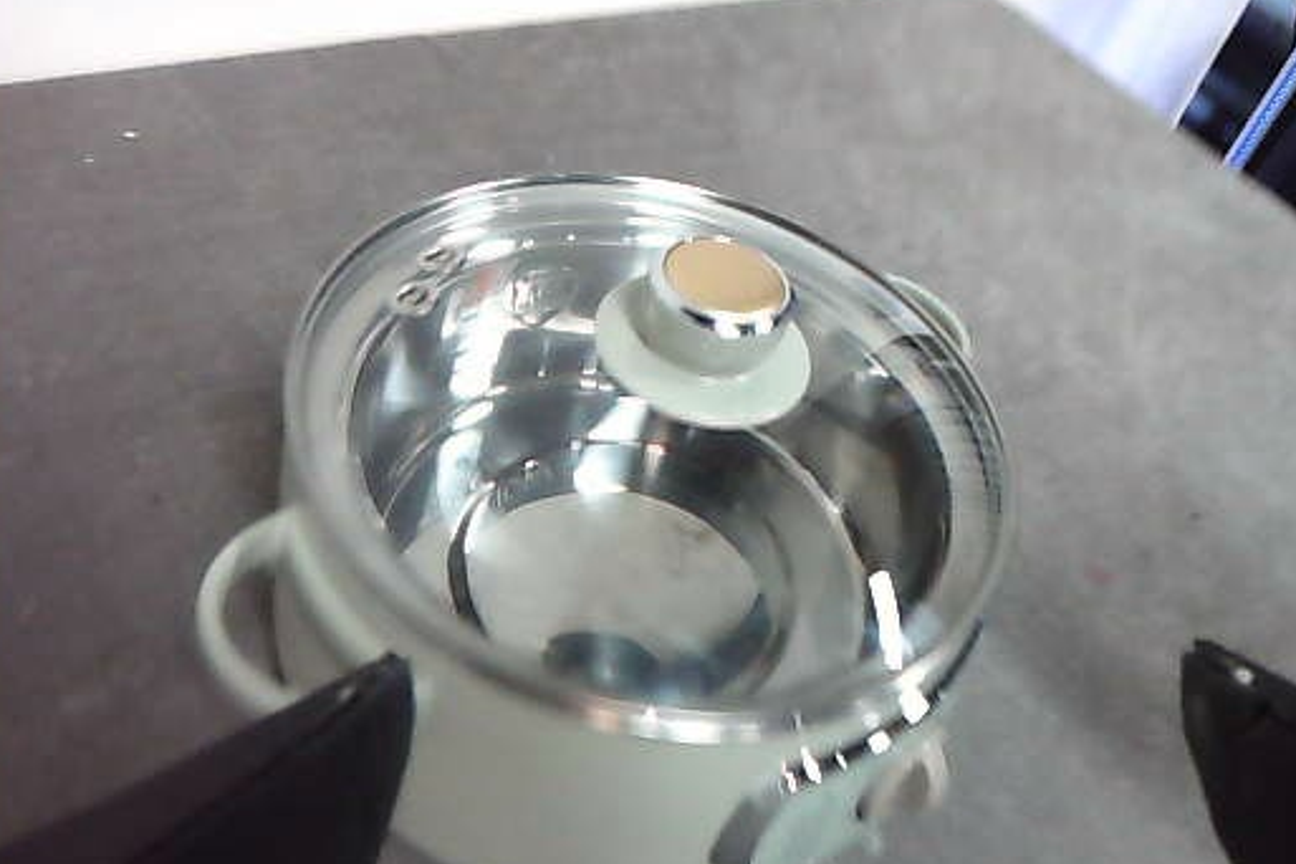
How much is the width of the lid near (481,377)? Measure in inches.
9.2
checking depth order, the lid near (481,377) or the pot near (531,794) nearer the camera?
pot
